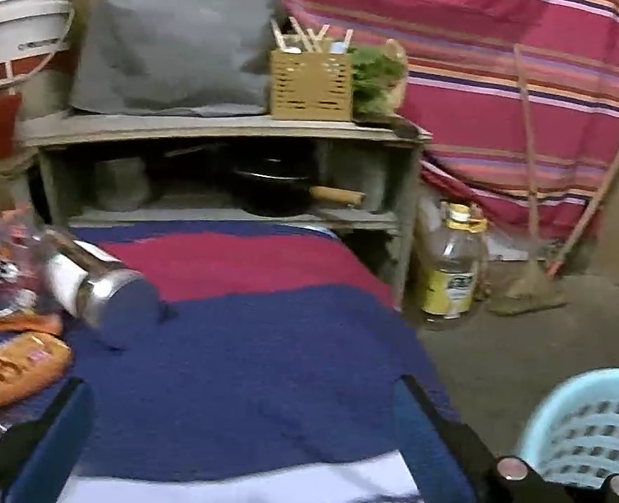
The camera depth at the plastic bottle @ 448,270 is 113 cm.
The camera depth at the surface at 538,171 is 130 cm.
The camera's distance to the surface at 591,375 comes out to 27 cm.
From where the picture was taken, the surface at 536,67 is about 118 cm away.
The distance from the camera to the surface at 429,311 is 117 cm.
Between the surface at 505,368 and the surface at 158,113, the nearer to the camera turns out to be the surface at 158,113.
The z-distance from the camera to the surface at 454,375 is 101 cm.
